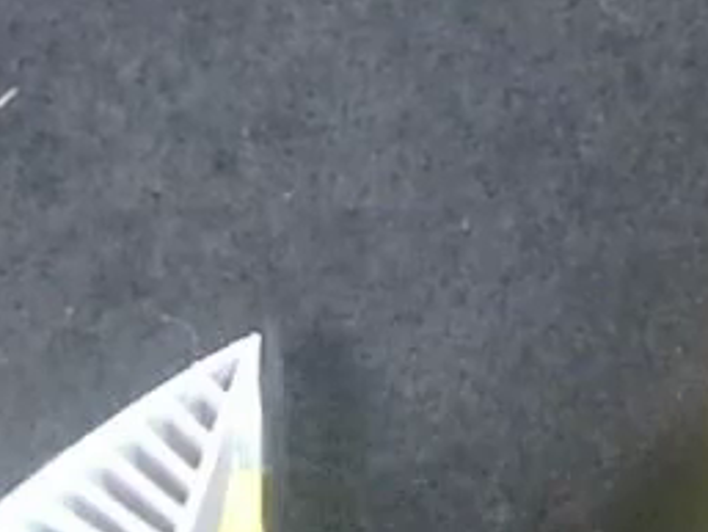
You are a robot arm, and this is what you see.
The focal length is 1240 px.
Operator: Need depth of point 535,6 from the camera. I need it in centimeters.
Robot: It's roughly 14.0 cm from the lens.
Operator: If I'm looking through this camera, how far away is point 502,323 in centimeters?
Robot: Roughly 14.6 cm from the viewpoint.
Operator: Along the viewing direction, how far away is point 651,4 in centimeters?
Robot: About 14.2 cm.
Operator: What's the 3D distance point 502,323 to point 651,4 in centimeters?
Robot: roughly 4.1 cm
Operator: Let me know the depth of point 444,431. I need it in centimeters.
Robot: The camera is 14.7 cm from point 444,431.
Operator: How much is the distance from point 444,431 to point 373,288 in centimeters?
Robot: Roughly 1.9 cm.
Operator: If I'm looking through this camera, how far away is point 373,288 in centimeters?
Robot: Estimated at 14.3 cm.
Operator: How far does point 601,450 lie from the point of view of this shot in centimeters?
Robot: 15.0 cm or so.
